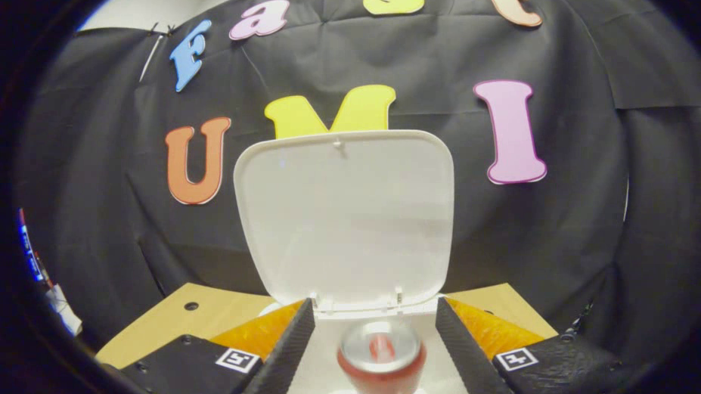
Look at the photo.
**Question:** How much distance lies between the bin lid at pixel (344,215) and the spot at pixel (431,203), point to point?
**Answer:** Around 7.9 centimeters.

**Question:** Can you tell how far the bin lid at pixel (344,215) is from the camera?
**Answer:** Around 21.4 centimeters.

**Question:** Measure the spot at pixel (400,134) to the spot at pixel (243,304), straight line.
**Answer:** Around 72.9 centimeters.

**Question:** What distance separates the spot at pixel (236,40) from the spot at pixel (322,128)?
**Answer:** Around 54.4 centimeters.

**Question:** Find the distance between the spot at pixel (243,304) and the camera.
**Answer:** Around 63.0 centimeters.

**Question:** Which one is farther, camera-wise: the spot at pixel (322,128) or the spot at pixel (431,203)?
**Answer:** The spot at pixel (322,128).

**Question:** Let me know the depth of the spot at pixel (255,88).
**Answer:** Around 60.4 centimeters.

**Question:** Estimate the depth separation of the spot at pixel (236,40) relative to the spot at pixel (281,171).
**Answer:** Around 38.5 centimeters.

